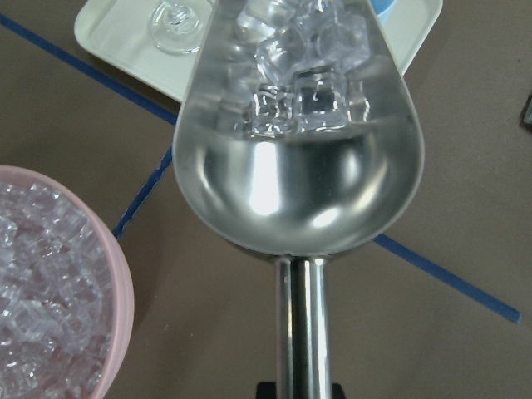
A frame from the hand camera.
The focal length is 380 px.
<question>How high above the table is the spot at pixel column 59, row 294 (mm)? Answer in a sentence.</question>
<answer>Its height is 55 millimeters.</answer>
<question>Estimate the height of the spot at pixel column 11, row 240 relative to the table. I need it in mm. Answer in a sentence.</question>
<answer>It's 65 millimeters up.</answer>
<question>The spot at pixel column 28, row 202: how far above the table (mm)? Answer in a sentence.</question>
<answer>It's 77 millimeters up.</answer>
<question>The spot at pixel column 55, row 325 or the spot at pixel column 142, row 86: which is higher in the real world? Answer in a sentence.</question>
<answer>The spot at pixel column 55, row 325 is higher.</answer>
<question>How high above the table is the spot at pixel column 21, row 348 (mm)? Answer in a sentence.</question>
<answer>Its height is 53 millimeters.</answer>
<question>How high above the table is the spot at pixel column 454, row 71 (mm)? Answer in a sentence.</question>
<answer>Its height is 0 millimeters.</answer>
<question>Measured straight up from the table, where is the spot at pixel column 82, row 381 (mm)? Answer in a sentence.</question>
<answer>Its height is 50 millimeters.</answer>
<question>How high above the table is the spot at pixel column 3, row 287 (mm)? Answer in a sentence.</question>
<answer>It's 61 millimeters up.</answer>
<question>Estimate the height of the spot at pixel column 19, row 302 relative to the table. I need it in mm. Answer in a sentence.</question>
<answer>Its height is 58 millimeters.</answer>
